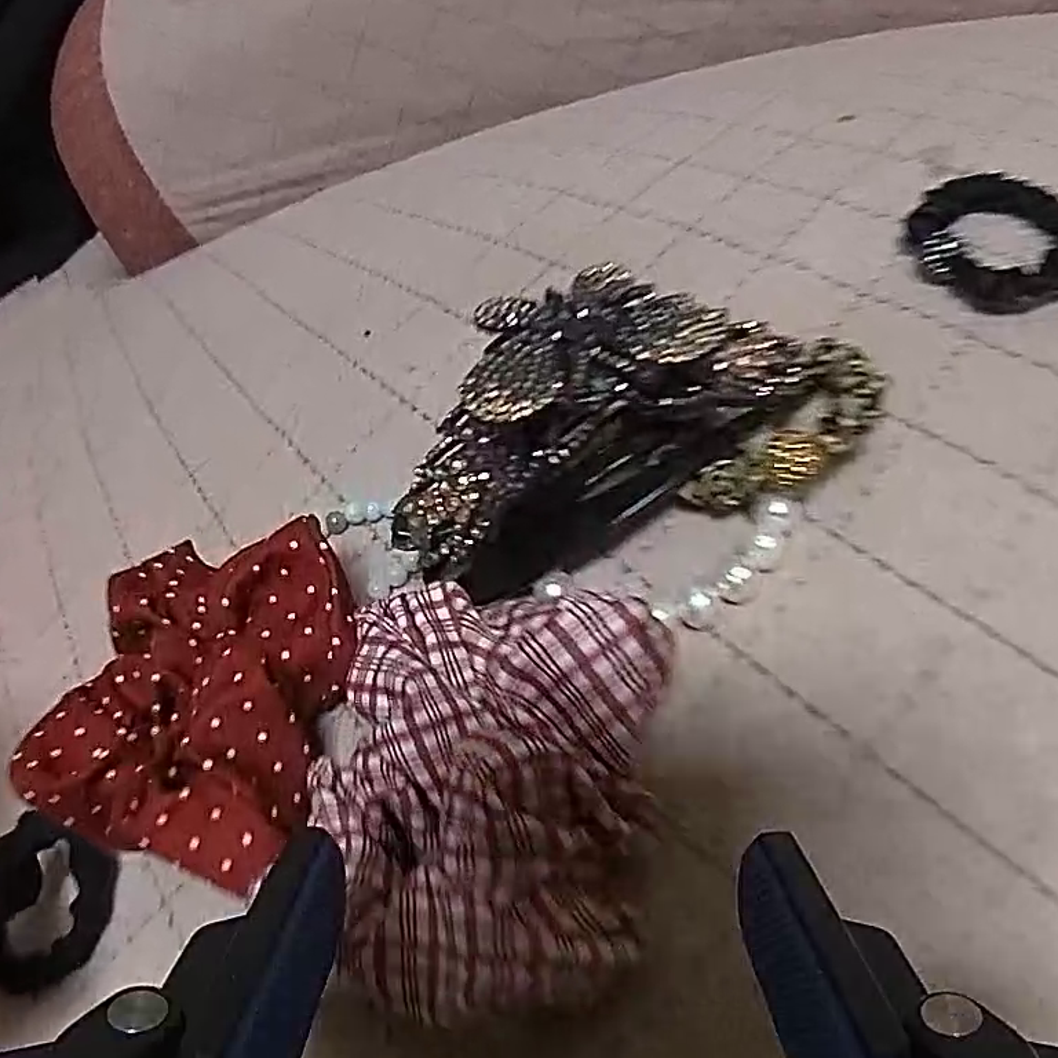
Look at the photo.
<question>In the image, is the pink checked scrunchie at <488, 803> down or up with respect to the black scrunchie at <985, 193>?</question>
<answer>down</answer>
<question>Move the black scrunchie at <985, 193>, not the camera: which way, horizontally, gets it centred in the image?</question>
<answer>left</answer>
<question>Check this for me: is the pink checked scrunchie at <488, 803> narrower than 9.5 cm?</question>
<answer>yes</answer>
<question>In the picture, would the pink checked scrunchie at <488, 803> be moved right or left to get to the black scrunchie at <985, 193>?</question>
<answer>right</answer>
